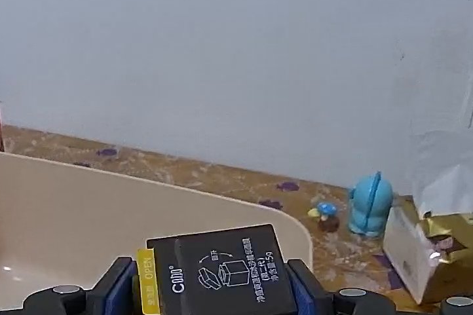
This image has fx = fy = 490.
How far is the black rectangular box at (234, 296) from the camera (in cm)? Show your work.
True span ≈ 3.3 cm
Edge pixels: (159, 307), (292, 288)
Apparent span = √((292 - 159)² + (307 - 288)²) = 134 px
Distance from the camera = focal length × true span / apparent span = 490 × 3.3 / 134 = 12.1 cm
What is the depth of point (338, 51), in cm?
54.4
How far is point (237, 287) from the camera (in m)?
0.12
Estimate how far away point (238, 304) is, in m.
0.11
